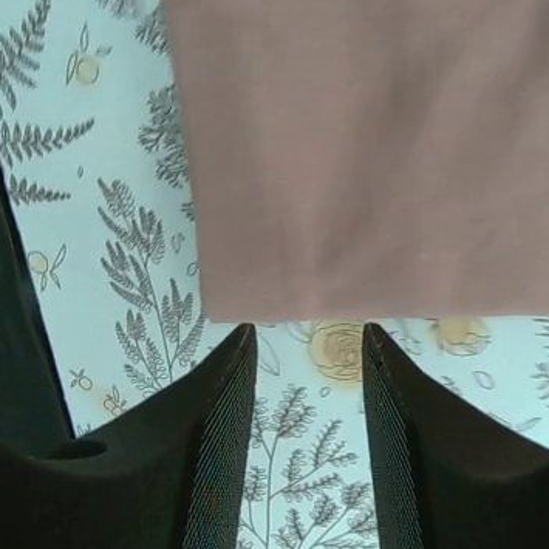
- sideways offset of the pink cloth at x=452, y=118 from fingertips: right by 0.04 m
- gripper advance to level with the pink cloth at x=452, y=118: 0.06 m
